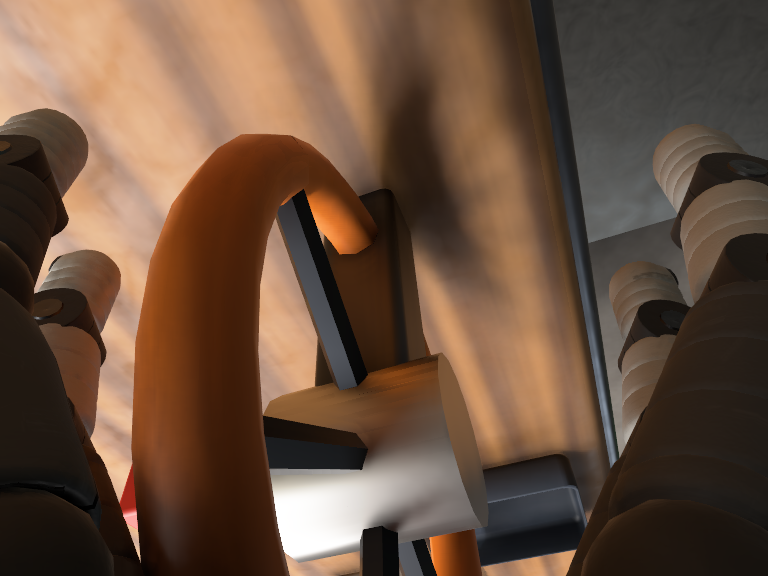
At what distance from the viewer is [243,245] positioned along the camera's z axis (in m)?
0.110

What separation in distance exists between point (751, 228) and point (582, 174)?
125.8 centimetres

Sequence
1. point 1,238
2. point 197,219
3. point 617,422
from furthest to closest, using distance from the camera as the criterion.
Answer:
1. point 617,422
2. point 197,219
3. point 1,238

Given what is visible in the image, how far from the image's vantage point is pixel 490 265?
30.2 cm

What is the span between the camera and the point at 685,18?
102.8 cm

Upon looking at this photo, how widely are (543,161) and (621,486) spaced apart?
23.1 centimetres

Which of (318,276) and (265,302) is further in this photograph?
(265,302)

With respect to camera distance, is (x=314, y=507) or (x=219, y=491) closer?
(x=219, y=491)

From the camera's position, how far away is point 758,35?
3.460 ft

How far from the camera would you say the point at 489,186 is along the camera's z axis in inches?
10.53

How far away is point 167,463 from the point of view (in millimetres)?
84

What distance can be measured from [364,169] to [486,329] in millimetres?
135

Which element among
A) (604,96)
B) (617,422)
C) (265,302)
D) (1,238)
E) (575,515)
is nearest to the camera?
(1,238)

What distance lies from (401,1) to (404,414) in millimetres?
154

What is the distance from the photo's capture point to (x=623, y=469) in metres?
0.058

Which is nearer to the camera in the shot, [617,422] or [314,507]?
[314,507]

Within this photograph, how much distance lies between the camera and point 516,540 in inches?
20.73

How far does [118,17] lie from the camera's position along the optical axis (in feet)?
0.685

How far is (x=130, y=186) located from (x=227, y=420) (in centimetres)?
20.7

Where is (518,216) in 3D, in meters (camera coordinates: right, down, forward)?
(0.069, -0.036, 0.280)

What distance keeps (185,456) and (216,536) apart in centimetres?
1.3

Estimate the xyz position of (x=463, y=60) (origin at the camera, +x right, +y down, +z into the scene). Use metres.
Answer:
(0.033, -0.093, 0.225)

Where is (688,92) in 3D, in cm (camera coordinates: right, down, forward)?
(62.5, -40.1, 112.7)
